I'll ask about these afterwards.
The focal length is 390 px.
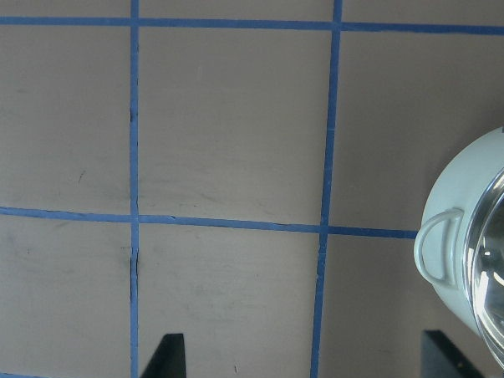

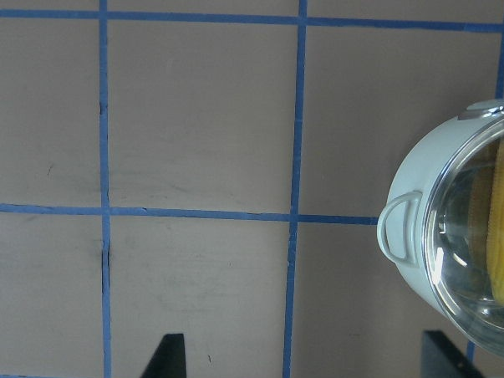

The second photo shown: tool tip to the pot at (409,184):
28.3 centimeters
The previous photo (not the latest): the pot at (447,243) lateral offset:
right: 14.9 centimeters
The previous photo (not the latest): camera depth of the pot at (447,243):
35.2 centimeters
